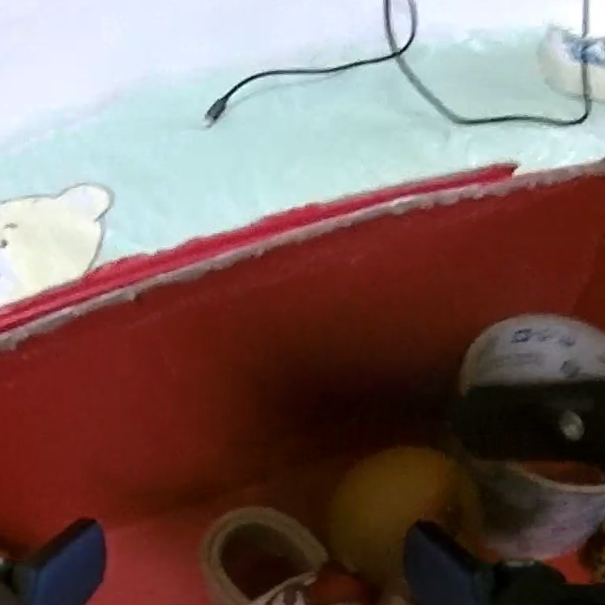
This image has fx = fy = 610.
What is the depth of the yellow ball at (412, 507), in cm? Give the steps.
True size ≈ 5.3 cm
Endpoints: (328, 540), (475, 483)
Size in pixels = √((475 − 328)² + (540 − 483)²) = 158 px
Depth = focal length × true size ÷ size in pixels = 610 × 5.3 ÷ 158 = 20.5 cm
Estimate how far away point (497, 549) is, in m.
0.22
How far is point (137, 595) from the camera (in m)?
0.23
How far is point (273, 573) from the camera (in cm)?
20.5
